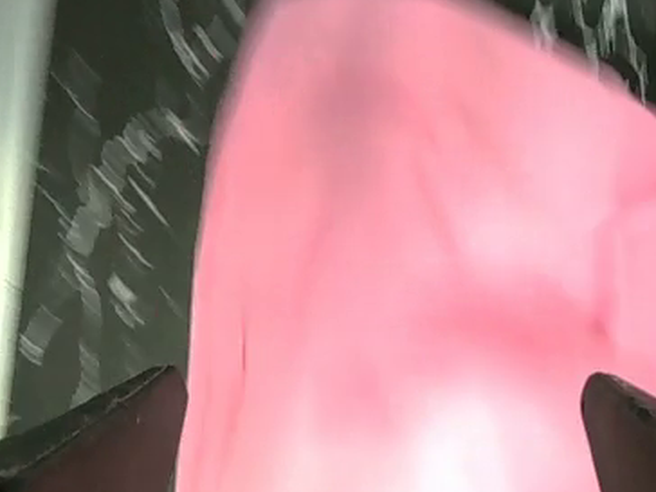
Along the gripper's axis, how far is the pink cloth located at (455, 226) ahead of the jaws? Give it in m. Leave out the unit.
0.146
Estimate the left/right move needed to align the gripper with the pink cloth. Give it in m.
0.029 to the right
